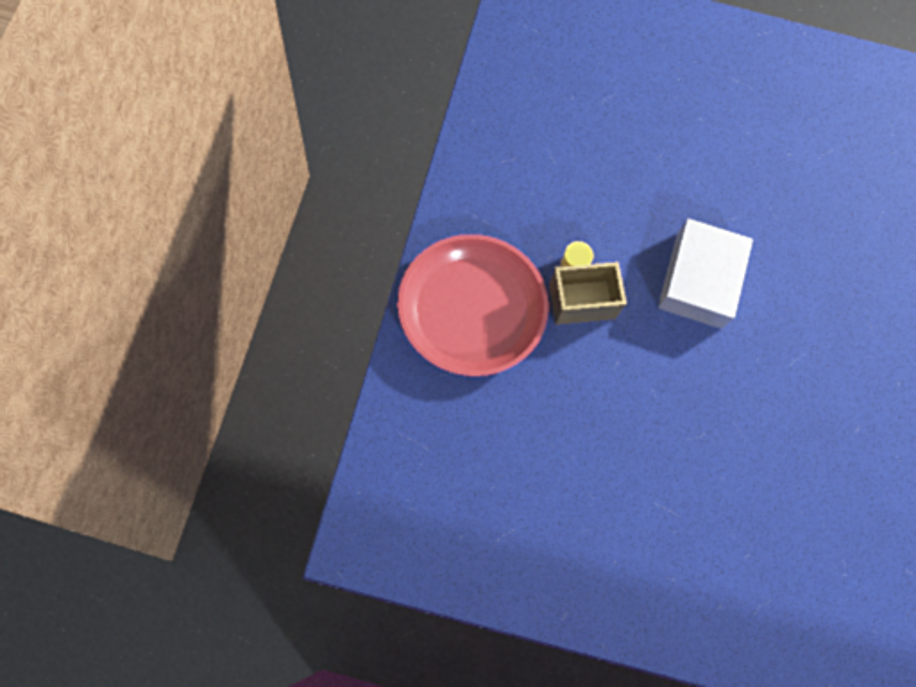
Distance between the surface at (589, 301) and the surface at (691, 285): 10.8 cm
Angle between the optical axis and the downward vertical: 19°
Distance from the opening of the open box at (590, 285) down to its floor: 4.3 cm
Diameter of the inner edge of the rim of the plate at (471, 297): 14.8 cm
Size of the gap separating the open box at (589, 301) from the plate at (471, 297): 0.8 cm
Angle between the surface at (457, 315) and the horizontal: 0°
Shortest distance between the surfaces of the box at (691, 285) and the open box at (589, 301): 4.8 cm
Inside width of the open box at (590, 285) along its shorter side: 4.0 cm
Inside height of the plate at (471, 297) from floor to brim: 1.8 cm
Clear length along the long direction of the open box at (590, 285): 6.0 cm
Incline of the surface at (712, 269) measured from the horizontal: 0°
